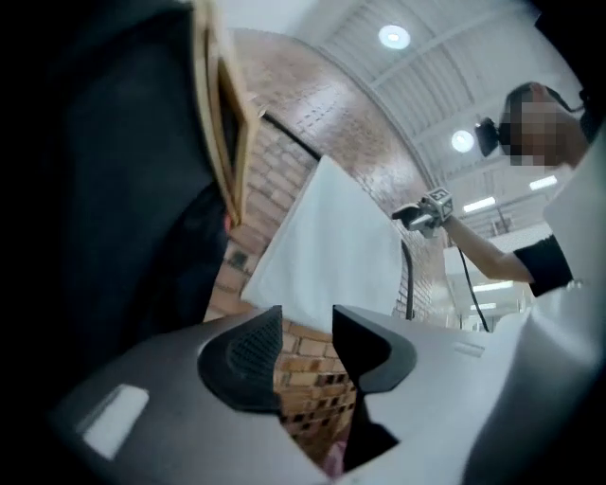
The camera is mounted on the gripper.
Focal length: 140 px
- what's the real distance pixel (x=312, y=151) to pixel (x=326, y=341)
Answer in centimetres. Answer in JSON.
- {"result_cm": 63.2}
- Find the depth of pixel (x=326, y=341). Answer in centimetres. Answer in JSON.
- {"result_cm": 46.7}
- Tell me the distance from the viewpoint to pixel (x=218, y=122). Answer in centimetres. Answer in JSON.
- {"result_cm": 16.0}
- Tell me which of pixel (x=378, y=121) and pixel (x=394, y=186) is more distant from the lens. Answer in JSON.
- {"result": "pixel (x=378, y=121)"}
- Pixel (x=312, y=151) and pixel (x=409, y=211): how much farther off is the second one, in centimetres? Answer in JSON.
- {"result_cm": 6.7}
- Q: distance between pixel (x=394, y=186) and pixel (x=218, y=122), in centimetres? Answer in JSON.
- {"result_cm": 146.4}
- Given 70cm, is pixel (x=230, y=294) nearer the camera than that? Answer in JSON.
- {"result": true}
